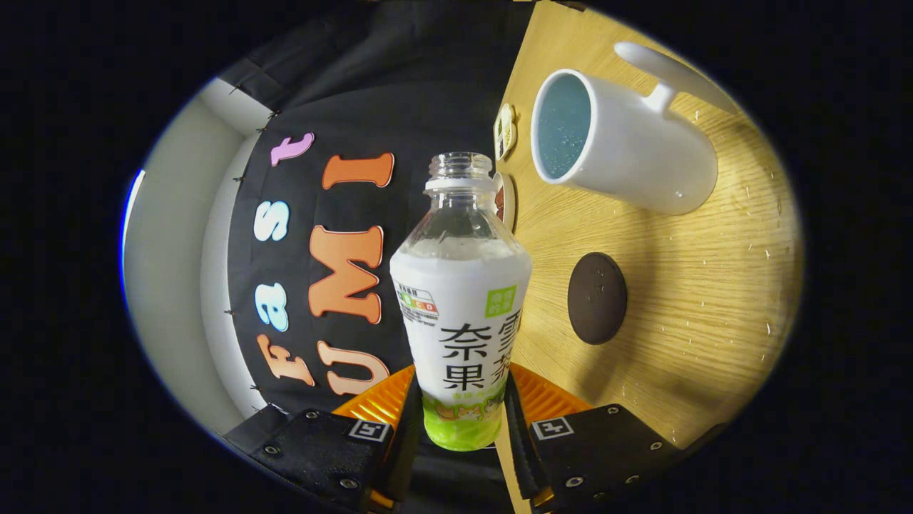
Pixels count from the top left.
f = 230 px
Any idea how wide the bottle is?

2.0 inches.

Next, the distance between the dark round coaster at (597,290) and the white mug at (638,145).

7.2 inches.

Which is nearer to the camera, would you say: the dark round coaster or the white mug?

The white mug.

